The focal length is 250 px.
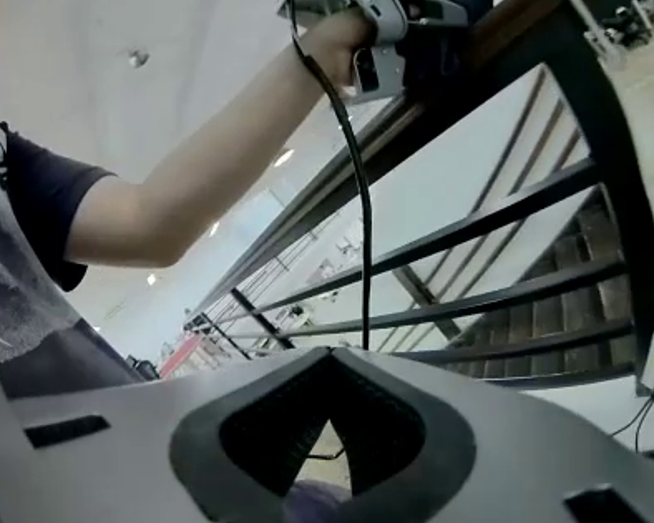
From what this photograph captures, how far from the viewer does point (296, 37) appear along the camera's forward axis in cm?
18.6

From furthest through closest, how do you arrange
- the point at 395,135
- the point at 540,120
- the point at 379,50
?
1. the point at 540,120
2. the point at 395,135
3. the point at 379,50

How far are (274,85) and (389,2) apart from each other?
0.135 meters

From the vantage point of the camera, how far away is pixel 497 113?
3.987ft

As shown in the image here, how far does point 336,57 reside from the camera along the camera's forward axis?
0.642ft

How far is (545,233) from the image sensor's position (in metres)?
1.463

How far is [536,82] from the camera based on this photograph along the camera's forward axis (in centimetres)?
94.9

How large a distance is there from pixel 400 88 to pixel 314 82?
8.9 cm

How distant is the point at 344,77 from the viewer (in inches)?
8.41

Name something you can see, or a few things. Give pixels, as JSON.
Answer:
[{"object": "rail", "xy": [540, 4]}]

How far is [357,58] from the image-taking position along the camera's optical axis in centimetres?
19.6

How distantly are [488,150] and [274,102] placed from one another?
173.3cm

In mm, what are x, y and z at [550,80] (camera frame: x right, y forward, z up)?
(1272, 899, 988)

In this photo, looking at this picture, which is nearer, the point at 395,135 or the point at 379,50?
the point at 379,50

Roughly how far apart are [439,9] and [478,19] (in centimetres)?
5.7

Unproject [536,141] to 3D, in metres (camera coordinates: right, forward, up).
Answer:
(1.307, 1.161, 0.709)

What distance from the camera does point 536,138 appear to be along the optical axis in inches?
45.25
